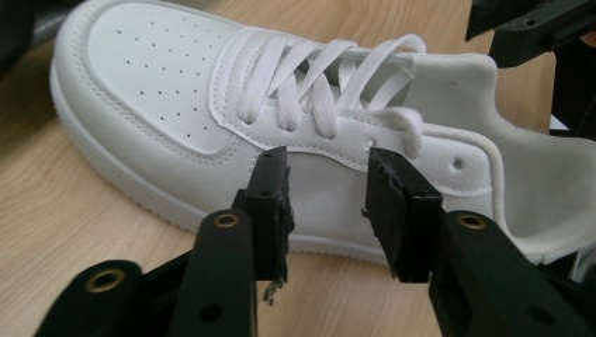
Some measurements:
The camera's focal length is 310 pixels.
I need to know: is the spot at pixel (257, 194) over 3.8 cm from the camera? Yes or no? yes
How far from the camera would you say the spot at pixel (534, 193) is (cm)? 14.9
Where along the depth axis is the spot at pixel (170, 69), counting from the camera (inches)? 5.1
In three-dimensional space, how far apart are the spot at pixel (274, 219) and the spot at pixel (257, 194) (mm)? 7
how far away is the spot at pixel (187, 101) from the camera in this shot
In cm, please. 12.7
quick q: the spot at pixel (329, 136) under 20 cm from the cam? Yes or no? yes
